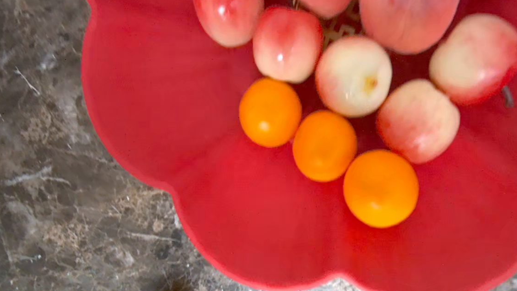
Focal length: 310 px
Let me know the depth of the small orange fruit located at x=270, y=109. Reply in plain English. Seen from the camera, the small orange fruit located at x=270, y=109 lies at a depth of 15.5cm.
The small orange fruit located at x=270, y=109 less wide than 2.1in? Yes.
